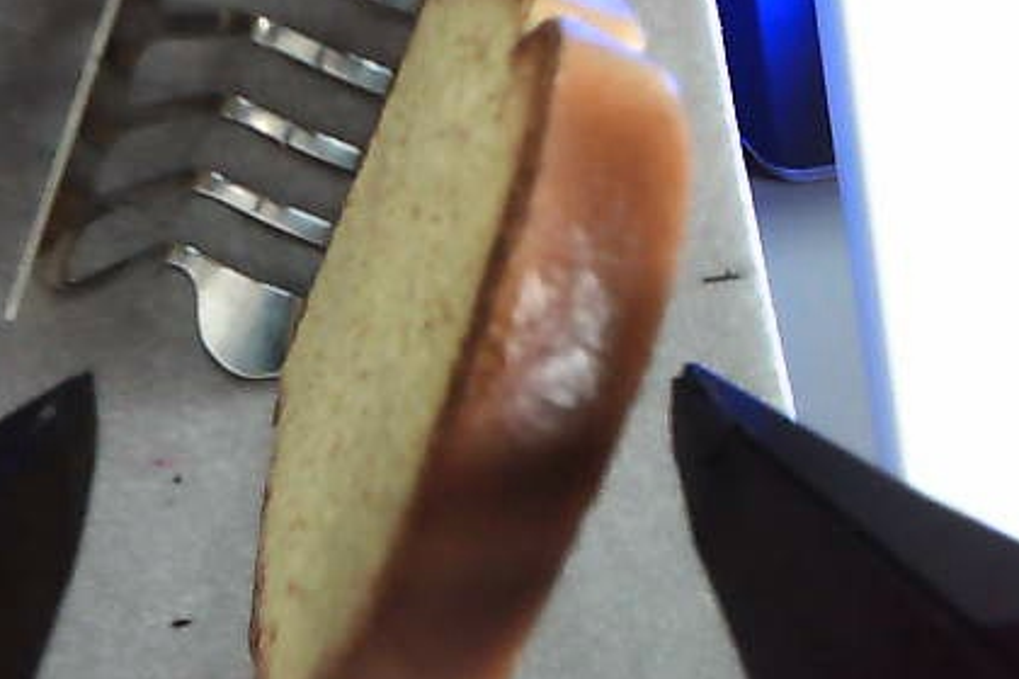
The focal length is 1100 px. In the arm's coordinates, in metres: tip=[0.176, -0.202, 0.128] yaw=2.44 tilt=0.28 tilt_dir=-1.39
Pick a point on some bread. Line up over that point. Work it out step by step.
Bread: at (440, 355)
Spot straight below the gripper: (384, 405)
Error right in the picture ≈ 0.010 m
Error up in the picture ≈ 0.014 m
Picture right, in the arm's axes = (cos(yaw), sin(yaw)) = (cos(2.44), sin(2.44)) = (-0.764, 0.645)
Picture up, in the arm's axes = (-sin(yaw), cos(yaw)) = (-0.645, -0.764)
Move = error right × picture right + error up × picture up = 0.010 × (-0.764, 0.645) + 0.014 × (-0.645, -0.764) = (-0.017, -0.004) m
New position = tip + move = (0.176, -0.202) + (-0.017, -0.004) = (0.159, -0.206) m
Length of the move = √((-0.017)² + (-0.004)²) = 0.017 m
Lined up already (within 0.02 m)? 0.017 < 0.02, so yes
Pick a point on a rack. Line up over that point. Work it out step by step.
Rack: at (265, 207)
Spot straight below the gripper: (384, 405)
Error right in the picture ≈ -0.055 m
Error up in the picture ≈ -0.002 m
Picture right, in the arm's axes = (cos(yaw), sin(yaw)) = (cos(2.44), sin(2.44)) = (-0.764, 0.645)
Picture up, in the arm's axes = (-sin(yaw), cos(yaw)) = (-0.645, -0.764)
Move = error right × picture right + error up × picture up = -0.055 × (-0.764, 0.645) + (-0.002) × (-0.645, -0.764) = (0.043, -0.034) m
New position = tip + move = (0.176, -0.202) + (0.043, -0.034) = (0.219, -0.236) m
Length of the move = √(0.043² + (-0.034)²) = 0.055 m
Lined up already (within 0.02 m)? 0.055 ≥ 0.02, so no
